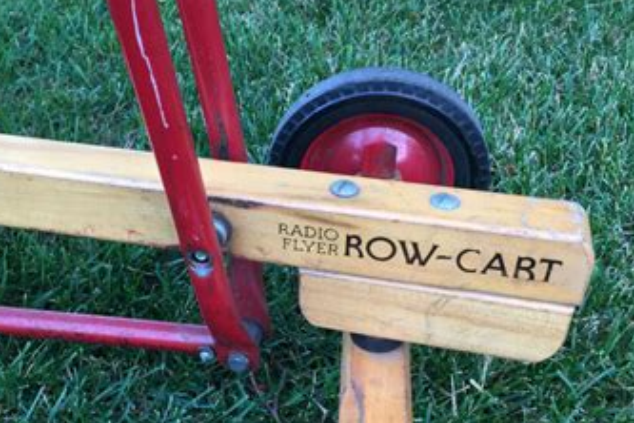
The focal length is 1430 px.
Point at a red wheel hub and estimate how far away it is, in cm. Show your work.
Position in the image: (370, 143)
Opposite edges: (311, 143), (450, 155)
Apparent span = √((450 - 311)² + (155 - 143)²) = 140 px
Real span ≈ 11.3 cm
Distance from the camera = focal length · real span / apparent span = 1430 · 11.3 / 140 = 115.4 cm
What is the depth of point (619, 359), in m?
1.20
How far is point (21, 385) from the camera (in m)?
1.18
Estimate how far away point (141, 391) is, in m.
1.19
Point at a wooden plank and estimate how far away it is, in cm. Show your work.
Position in the image: (435, 315)
Opposite edges: (301, 296), (566, 336)
Apparent span = √((566 - 301)² + (336 - 296)²) = 268 px
Real span ≈ 19.2 cm
Distance from the camera = focal length · real span / apparent span = 1430 · 19.2 / 268 = 102.4 cm
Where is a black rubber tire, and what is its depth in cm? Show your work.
Position in the image: (387, 101)
Opposite edges: (292, 107), (480, 128)
Apparent span = √((480 - 292)² + (128 - 107)²) = 189 px
Real span ≈ 15.0 cm
Distance from the camera = focal length · real span / apparent span = 1430 · 15.0 / 189 = 113.5 cm
